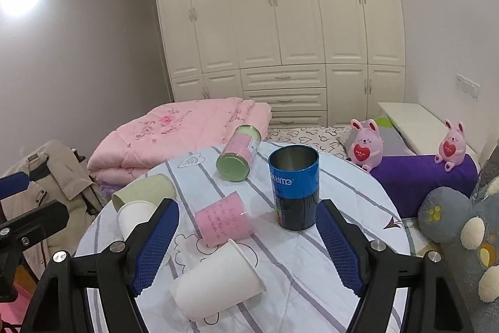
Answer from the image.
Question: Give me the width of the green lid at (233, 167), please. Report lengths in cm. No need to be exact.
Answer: ~7 centimetres.

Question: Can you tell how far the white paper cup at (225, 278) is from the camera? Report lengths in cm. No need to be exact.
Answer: ~19 centimetres.

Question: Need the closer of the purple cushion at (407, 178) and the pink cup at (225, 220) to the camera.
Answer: The pink cup.

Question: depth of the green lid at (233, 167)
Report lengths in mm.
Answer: ~419 millimetres.

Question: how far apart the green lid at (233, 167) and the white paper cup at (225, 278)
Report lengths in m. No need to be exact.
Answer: ~0.25 metres.

